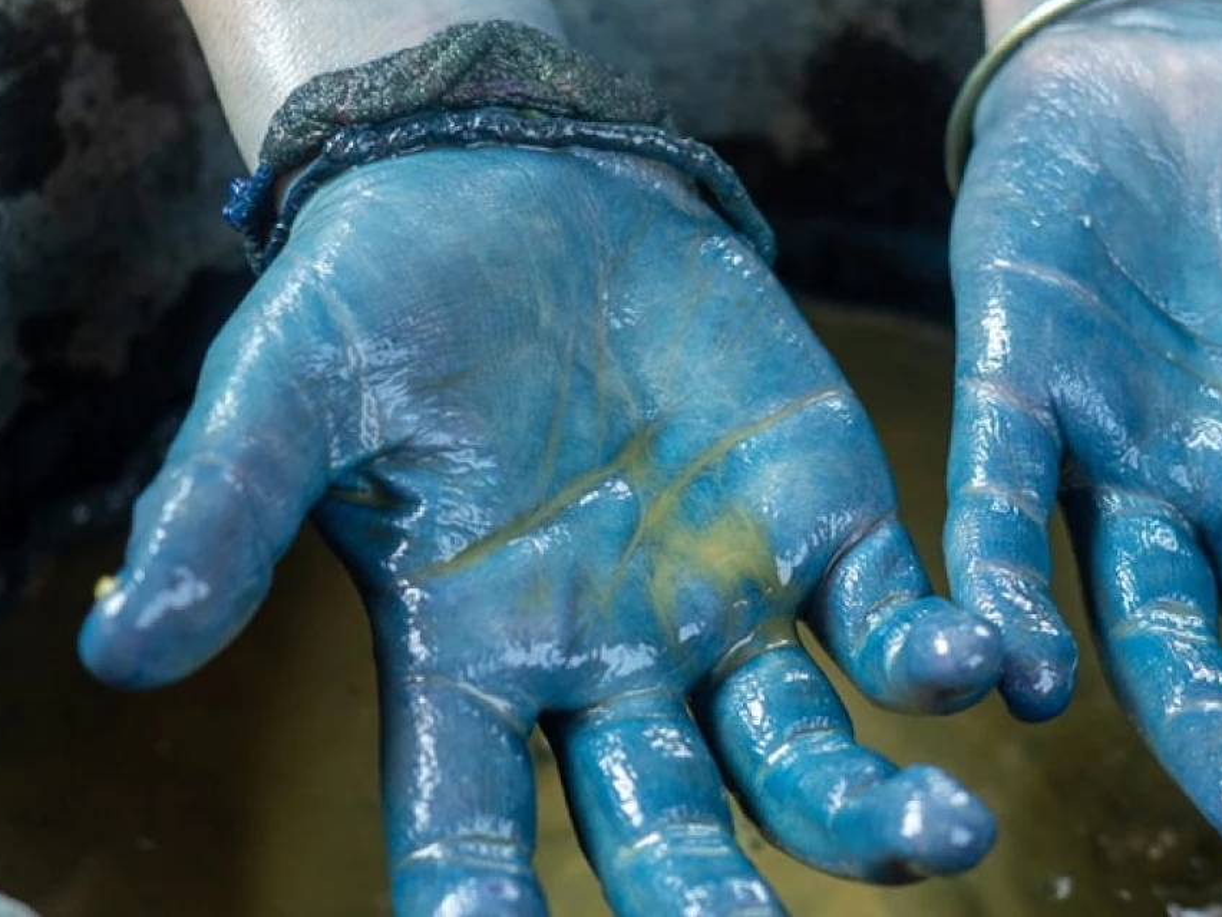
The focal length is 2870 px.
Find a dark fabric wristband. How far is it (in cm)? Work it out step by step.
Position in the image: (465, 112)
Edges: (266, 138), (706, 147)
Apparent size = √((706 - 266)² + (147 - 138)²) = 440 px
Actual size ≈ 7.5 cm
Distance from the camera = focal length · actual size / apparent size = 2870 · 7.5 / 440 = 48.9 cm
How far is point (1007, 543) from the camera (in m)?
0.451
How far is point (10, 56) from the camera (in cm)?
52.8
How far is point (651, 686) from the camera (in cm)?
44.2
